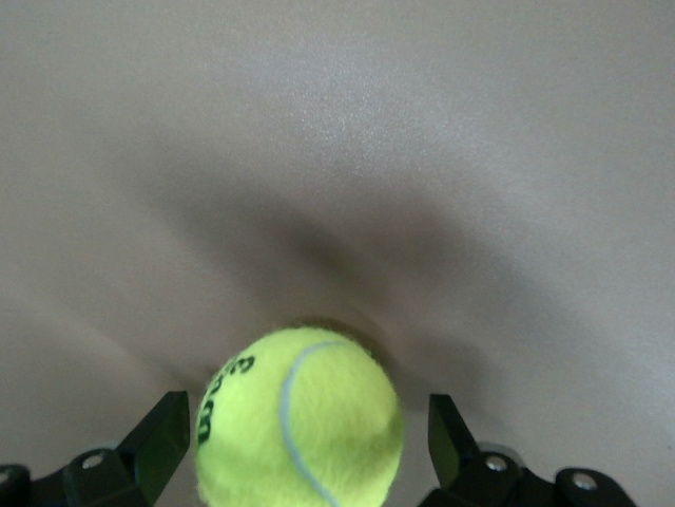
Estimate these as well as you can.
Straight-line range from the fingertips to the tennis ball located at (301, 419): 4.7 cm.
